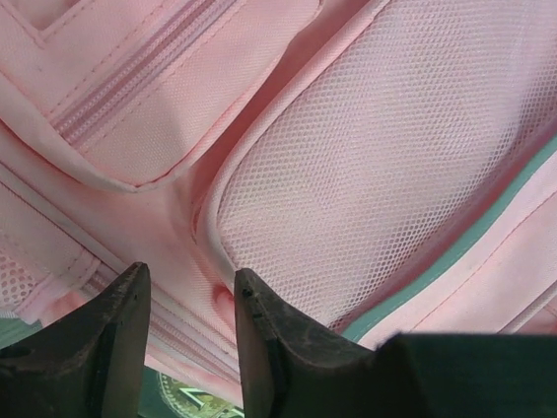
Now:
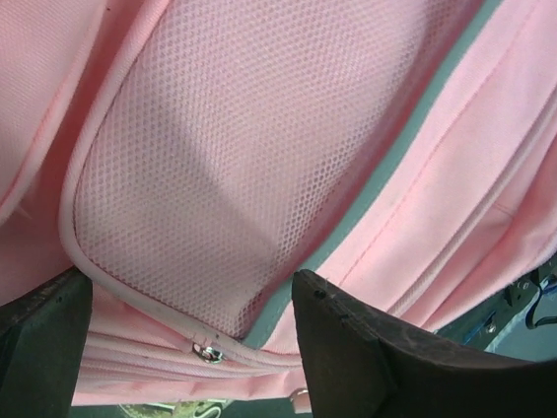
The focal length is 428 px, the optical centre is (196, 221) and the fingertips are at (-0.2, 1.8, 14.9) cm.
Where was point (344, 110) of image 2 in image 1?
[444, 177]
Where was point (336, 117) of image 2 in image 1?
[437, 181]
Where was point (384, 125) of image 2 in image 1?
[475, 199]
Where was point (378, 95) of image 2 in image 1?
[474, 171]
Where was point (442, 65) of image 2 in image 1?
[529, 162]
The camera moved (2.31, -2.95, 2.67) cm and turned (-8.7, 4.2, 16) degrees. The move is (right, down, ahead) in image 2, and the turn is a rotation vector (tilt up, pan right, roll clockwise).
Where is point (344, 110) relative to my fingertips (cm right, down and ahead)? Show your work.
Match in image 1: (444, 177)
Lens distortion: small
Without the rotation = (444, 177) rotated by (8.7, -4.2, -16) degrees = (382, 50)
Disparity in y = 50 - 110 = -60 px
Pixels from centre = 50 - 221 = -171 px
Depth = (focal length * move down - pixels from centre * move ahead) / disparity = (428 * (-2.95) - (-171) * 2.67) / (-60) = (-1262.6 - (-456.57)) / (-60) = -806.03 / (-60) = 13.4 cm
Right of the camera = (x - centre x) * depth / focal length = (344 - 196) * 13.4 / 428 = 4.6 cm
Down from the camera = (y - centre y) * depth / focal length = (110 - 221) * 13.4 / 428 = -3.5 cm
Offset = (right, down, depth) - fingertips = (4.6, -3.5, 13.4) - (-0.2, 1.8, 14.9) = (4.8, -5.3, -1.5) cm
Is that point where the fingertips would close? no
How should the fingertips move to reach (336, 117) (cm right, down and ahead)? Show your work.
Match in image 1: (437, 181)
Lens distortion: small
Without the rotation = (437, 181) rotated by (8.7, -4.2, -16) degrees = (377, 56)
Disparity in y = 56 - 117 = -61 px
Pixels from centre = 56 - 221 = -165 px
Depth = (focal length * move down - pixels from centre * move ahead) / disparity = (428 * (-2.95) - (-165) * 2.67) / (-61) = (-1262.6 - (-440.55)) / (-61) = -822.05 / (-61) = 13.5 cm
Right of the camera = (x - centre x) * depth / focal length = (336 - 196) * 13.5 / 428 = 4.4 cm
Down from the camera = (y - centre y) * depth / focal length = (117 - 221) * 13.5 / 428 = -3.3 cm
Offset = (right, down, depth) - fingertips = (4.4, -3.3, 13.5) - (-0.2, 1.8, 14.9) = (4.6, -5.1, -1.4) cm
Is that point where the fingertips would close? no
